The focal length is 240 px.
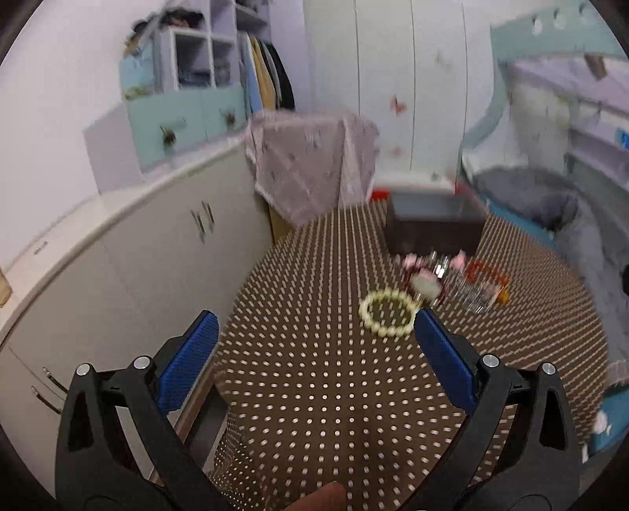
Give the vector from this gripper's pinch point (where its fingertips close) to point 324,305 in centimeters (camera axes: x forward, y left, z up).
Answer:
(14.7, -1.0, -3.7)

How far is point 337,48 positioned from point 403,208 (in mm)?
1599

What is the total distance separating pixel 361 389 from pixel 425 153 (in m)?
1.770

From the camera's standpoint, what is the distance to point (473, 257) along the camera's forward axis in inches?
12.68

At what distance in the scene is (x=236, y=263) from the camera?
1.045 m

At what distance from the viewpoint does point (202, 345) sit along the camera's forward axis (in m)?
0.092

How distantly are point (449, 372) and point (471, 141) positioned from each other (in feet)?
6.192

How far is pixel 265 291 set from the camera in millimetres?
307

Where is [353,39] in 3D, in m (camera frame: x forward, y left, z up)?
(1.208, -0.260, 1.400)

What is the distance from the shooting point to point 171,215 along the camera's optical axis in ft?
2.101

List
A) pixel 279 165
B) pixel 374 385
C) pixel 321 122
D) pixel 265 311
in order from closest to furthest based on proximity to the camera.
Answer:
pixel 374 385
pixel 265 311
pixel 321 122
pixel 279 165

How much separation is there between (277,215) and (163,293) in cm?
77.4

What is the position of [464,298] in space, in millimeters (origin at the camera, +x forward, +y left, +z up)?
(260, -187, -69)

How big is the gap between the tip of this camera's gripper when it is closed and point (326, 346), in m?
0.121

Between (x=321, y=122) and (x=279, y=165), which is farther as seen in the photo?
(x=279, y=165)

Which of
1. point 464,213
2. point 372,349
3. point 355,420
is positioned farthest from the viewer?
point 464,213

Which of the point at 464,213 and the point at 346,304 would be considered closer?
the point at 346,304

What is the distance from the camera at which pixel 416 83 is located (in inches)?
51.33

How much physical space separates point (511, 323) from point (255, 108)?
4.377 ft

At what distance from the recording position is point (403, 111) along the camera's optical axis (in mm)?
1442

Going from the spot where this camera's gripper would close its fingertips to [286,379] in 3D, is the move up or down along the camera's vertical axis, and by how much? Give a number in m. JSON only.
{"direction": "down", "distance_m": 0.091}

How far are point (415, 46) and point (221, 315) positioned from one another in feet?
6.497

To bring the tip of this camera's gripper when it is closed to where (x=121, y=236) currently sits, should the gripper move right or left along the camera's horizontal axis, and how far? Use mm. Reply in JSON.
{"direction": "left", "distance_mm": 486}

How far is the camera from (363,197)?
105.0cm

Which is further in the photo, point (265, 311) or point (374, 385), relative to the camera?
point (265, 311)

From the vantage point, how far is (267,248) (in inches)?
53.85

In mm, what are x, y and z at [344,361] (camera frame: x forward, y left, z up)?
(213, -28, -112)
